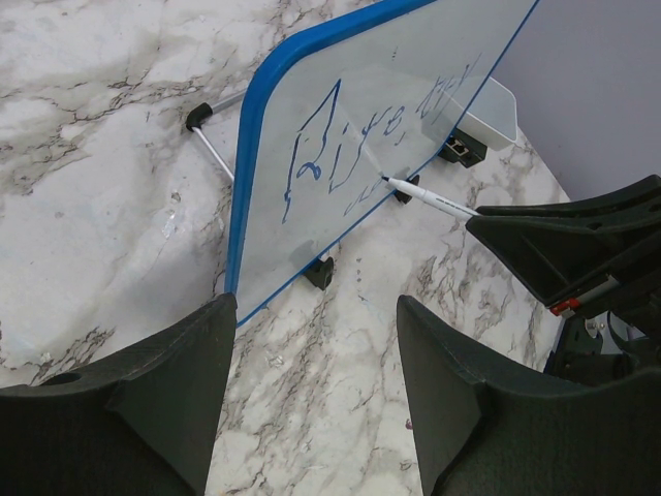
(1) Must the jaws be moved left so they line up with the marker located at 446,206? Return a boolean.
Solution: False
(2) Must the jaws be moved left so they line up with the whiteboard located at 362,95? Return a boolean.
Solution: False
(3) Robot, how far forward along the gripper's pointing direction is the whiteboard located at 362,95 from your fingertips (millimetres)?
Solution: 85 millimetres
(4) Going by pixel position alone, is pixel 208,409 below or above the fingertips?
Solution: Below
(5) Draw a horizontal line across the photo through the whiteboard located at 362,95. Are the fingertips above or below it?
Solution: Below
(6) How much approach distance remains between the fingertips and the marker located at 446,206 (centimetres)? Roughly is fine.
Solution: 14 centimetres
